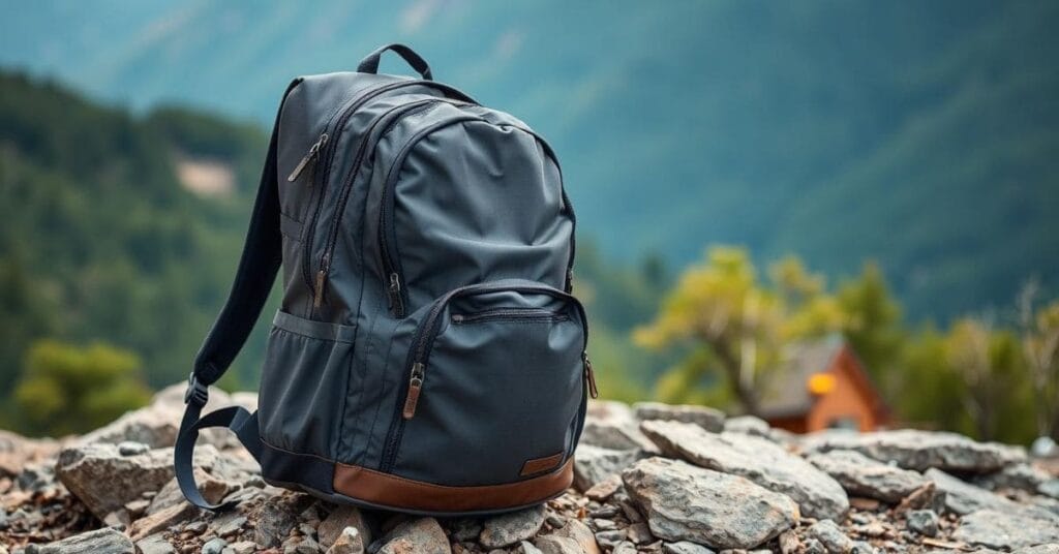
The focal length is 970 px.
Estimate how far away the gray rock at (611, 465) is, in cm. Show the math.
Endpoints: (575, 457), (640, 457)
Real size ≈ 27.4 cm
Apparent size = 640 − 575 = 65 px
Depth = focal length × real size ÷ apparent size = 970 × 27.4 ÷ 65 = 408.9 cm
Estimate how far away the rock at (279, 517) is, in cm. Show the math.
Endpoints: (296, 493), (264, 548)
Real size ≈ 21.7 cm
Apparent size = √((296 − 264)² + (548 − 493)²) = 64 px
Depth = focal length × real size ÷ apparent size = 970 × 21.7 ÷ 64 = 328.9 cm
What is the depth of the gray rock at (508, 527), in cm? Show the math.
Endpoints: (479, 537), (545, 520)
Real size ≈ 22.7 cm
Apparent size = √((545 − 479)² + (537 − 520)²) = 68 px
Depth = focal length × real size ÷ apparent size = 970 × 22.7 ÷ 68 = 323.8 cm
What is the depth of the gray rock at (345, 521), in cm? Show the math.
Endpoints: (317, 531), (371, 531)
Real size ≈ 17.5 cm
Apparent size = 371 − 317 = 54 px
Depth = focal length × real size ÷ apparent size = 970 × 17.5 ÷ 54 = 314.4 cm
